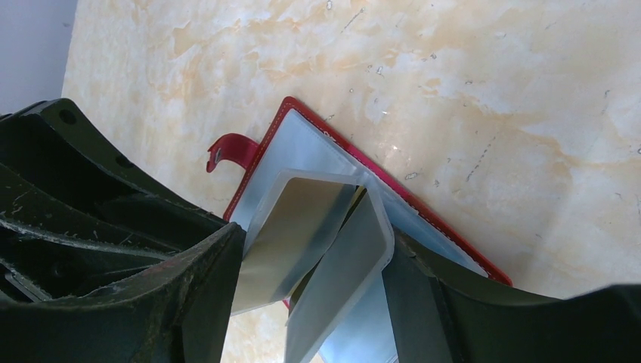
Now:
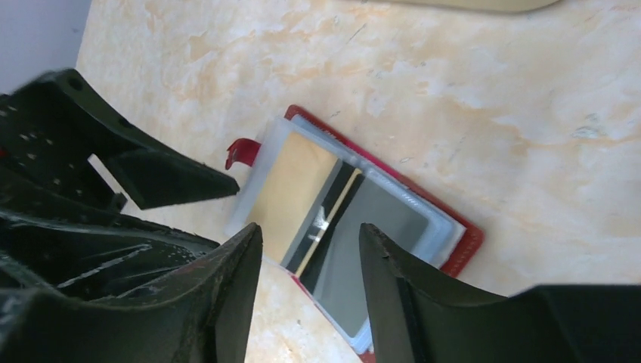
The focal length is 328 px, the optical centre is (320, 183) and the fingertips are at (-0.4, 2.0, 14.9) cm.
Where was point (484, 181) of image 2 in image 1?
[512, 208]
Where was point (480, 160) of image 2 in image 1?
[507, 180]
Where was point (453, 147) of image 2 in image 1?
[472, 162]
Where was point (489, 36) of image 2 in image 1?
[520, 19]
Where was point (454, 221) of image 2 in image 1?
[471, 258]
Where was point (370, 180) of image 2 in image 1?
[373, 196]
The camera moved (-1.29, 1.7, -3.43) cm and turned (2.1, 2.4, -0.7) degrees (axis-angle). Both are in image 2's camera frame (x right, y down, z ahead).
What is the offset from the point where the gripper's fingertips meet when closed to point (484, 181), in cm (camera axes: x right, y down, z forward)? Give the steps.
Match in image 1: (512, 208)
Lens distortion: small
Corrected for the turn = (512, 208) rotated by (-2.1, -2.4, 0.7) degrees = (494, 222)
Parallax in y = 222 - 181 = 41 px
Pixels from centre = 222 - 183 = 39 px
Depth = (focal length * move down - pixels from centre * move ahead) / parallax = (328 * 1.7 - 39 * (-3.43)) / 41 = (557.6 - (-133.77)) / 41 = 691.37 / 41 = 16.9 cm
Right of the camera = (x - centre x) * depth / focal length = (484 - 320) * 16.9 / 328 = 8.4 cm
Down from the camera = (y - centre y) * depth / focal length = (181 - 183) * 16.9 / 328 = -0.1 cm
From the fingertips = (right, down, depth) - fingertips = (8.4, -0.1, 16.9) - (-0.4, 2.0, 14.9) = (8.8, -2.1, 2.0) cm
Between the fingers? no
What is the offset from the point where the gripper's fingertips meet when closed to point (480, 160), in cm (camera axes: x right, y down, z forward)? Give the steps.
Match in image 1: (507, 180)
Lens distortion: small
Corrected for the turn = (507, 180) rotated by (-2.1, -2.4, 0.7) degrees = (489, 194)
Parallax in y = 194 - 160 = 34 px
Pixels from centre = 194 - 183 = 11 px
Depth = (focal length * move down - pixels from centre * move ahead) / parallax = (328 * 1.7 - 11 * (-3.43)) / 34 = (557.6 - (-37.73)) / 34 = 595.33 / 34 = 17.5 cm
Right of the camera = (x - centre x) * depth / focal length = (480 - 320) * 17.5 / 328 = 8.5 cm
Down from the camera = (y - centre y) * depth / focal length = (160 - 183) * 17.5 / 328 = -1.2 cm
From the fingertips = (right, down, depth) - fingertips = (8.5, -1.2, 17.5) - (-0.4, 2.0, 14.9) = (8.9, -3.2, 2.6) cm
Between the fingers? no
